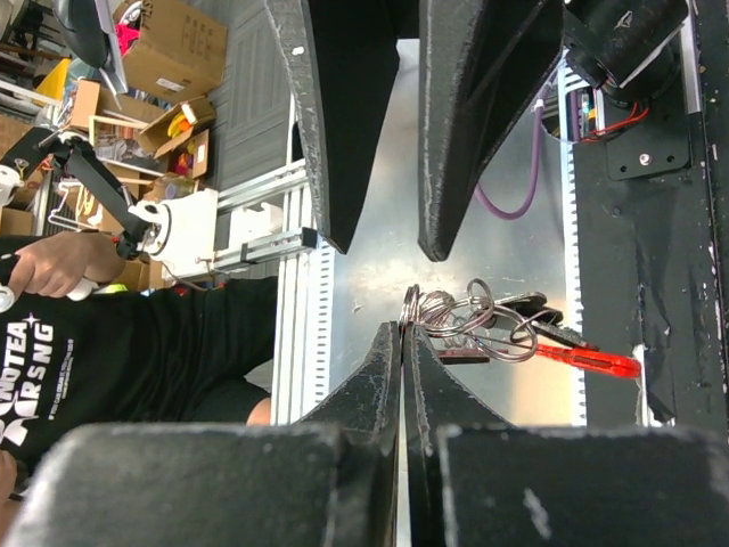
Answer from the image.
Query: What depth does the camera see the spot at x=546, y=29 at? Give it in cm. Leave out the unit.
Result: 13.8
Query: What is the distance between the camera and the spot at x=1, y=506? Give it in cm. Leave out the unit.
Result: 77.8
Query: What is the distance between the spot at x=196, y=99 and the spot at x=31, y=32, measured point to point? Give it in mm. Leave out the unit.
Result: 2644
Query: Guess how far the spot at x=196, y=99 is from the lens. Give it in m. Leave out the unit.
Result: 2.721
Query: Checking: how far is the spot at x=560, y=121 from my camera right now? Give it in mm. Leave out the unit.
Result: 495
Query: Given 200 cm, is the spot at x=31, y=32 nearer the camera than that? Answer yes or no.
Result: no
